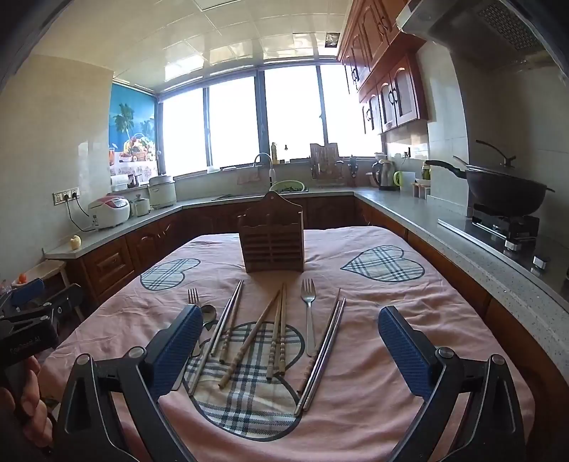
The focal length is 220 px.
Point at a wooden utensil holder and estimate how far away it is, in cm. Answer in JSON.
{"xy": [271, 228], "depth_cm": 48.1}
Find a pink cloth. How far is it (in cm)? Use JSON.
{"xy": [364, 406], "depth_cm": 17.3}
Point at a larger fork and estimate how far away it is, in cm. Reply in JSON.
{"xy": [307, 289], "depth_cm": 42.0}
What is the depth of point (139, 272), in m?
1.164
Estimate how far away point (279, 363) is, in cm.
25.0
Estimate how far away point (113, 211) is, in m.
1.077
